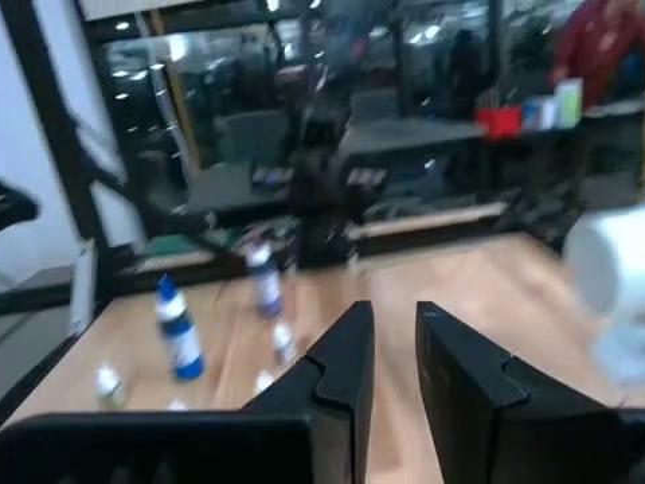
Quick one: depth of pixel column 386, row 262? Give it in millimeters. A rough figure will do. -> 744 millimeters
What distance is pixel column 47, row 124 from the camera at? Give it in millimeters. A rough figure will do. -> 721 millimeters
Pixel column 563, row 57 and pixel column 182, row 355: which one is nearer to the camera? -> pixel column 182, row 355
Depth reading at pixel column 195, row 257? Give it in millimeters. A rough figure will do. -> 881 millimeters
